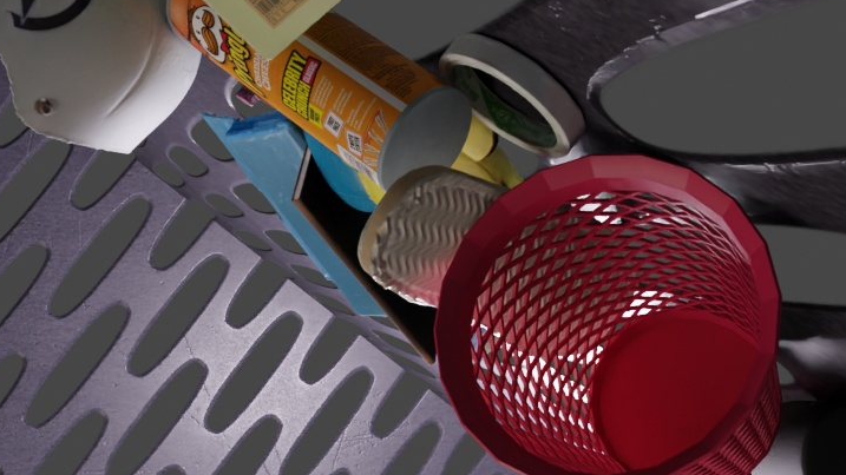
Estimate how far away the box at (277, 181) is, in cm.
99.2
